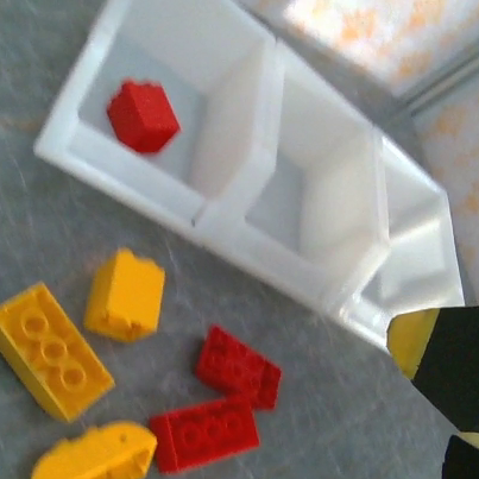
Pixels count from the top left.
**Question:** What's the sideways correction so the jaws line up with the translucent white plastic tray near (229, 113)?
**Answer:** 0.012 m to the right.

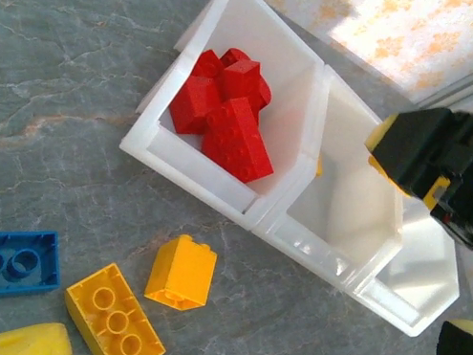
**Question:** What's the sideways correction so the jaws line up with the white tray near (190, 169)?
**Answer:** 0.045 m to the left.

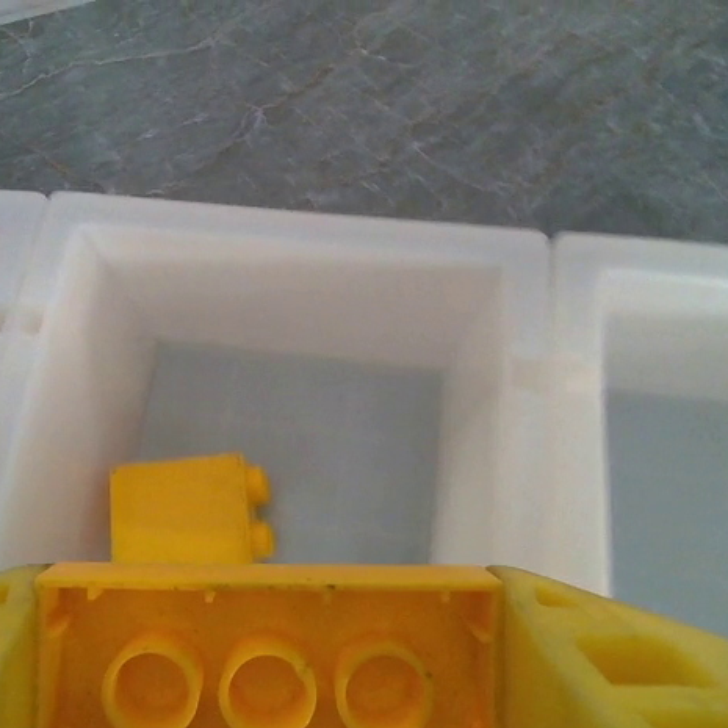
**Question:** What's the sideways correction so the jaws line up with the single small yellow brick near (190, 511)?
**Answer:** 0.025 m to the left.

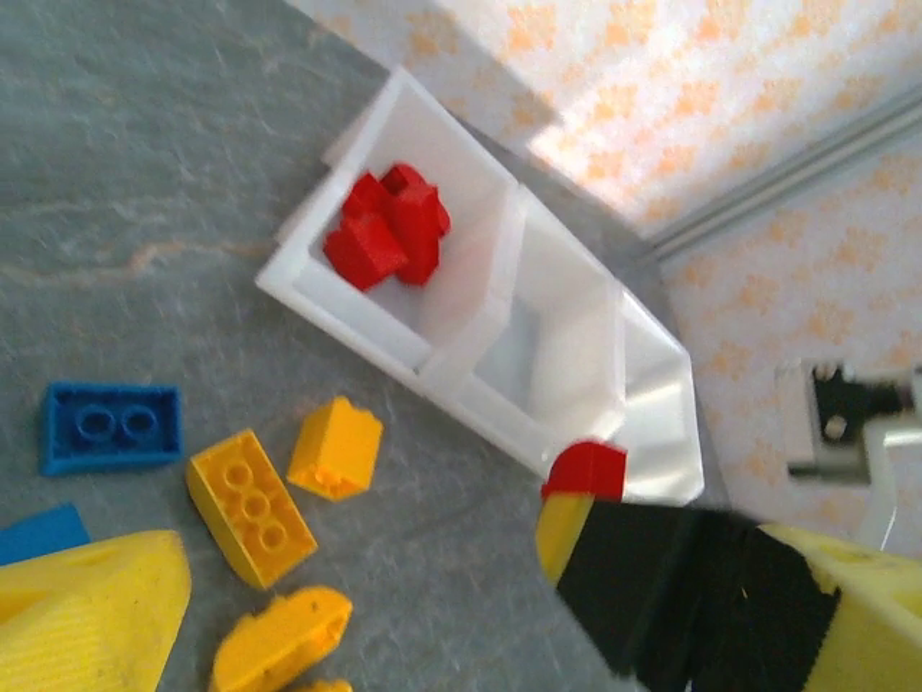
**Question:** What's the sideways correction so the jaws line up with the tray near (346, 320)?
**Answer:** 0.064 m to the left.

